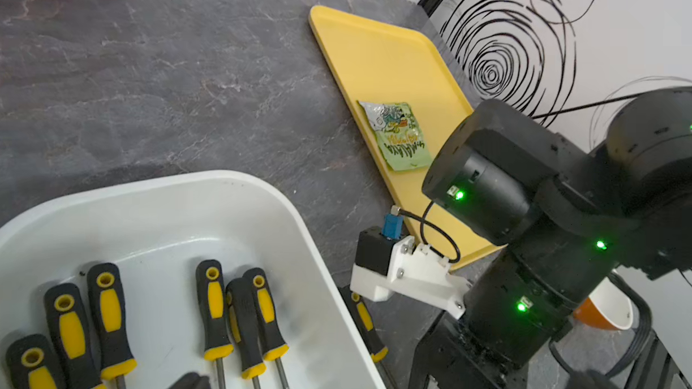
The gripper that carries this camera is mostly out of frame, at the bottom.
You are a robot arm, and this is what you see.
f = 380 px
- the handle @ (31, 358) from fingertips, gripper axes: 7.0 inches left, then 2.9 inches down, then 2.6 inches forward
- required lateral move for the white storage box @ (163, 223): Left
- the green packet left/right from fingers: 0.3 inches right
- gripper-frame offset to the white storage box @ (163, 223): 5.8 inches left, then 2.0 inches down, then 5.7 inches forward
